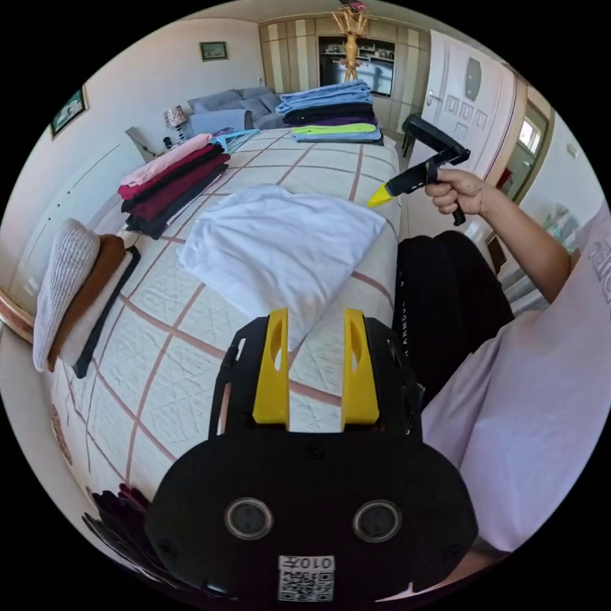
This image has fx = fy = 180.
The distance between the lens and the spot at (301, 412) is 19.4 centimeters.
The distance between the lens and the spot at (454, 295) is 28.6 centimeters.
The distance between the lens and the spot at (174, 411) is 19.5 centimeters.
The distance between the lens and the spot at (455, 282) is 29.5 centimeters.
